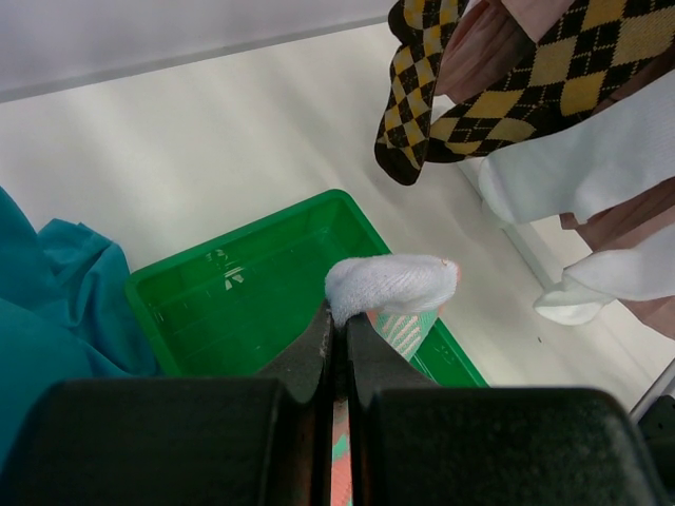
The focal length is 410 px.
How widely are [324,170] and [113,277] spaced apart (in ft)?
0.929

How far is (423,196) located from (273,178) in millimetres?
206

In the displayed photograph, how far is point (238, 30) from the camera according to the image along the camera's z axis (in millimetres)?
623

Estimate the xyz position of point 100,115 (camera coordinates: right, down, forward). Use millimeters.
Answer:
(-294, -169, 497)

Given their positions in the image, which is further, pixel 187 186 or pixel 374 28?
pixel 374 28

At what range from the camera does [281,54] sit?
629 millimetres

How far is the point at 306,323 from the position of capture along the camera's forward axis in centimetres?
44.6

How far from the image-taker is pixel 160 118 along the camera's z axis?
0.517m

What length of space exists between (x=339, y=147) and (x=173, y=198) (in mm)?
231

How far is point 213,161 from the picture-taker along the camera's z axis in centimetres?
50.9

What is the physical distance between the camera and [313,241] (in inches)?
19.32

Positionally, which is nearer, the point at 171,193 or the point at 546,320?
the point at 171,193

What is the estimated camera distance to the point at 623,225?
0.340 meters

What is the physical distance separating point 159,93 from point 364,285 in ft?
1.707

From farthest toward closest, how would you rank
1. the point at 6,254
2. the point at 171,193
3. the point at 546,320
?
the point at 546,320
the point at 171,193
the point at 6,254

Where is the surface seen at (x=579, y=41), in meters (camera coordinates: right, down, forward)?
(0.187, -0.169, 0.324)

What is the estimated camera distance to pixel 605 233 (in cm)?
35.8

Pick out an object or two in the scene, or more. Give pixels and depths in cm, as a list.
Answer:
- green tray (227, 276): 44.0 cm
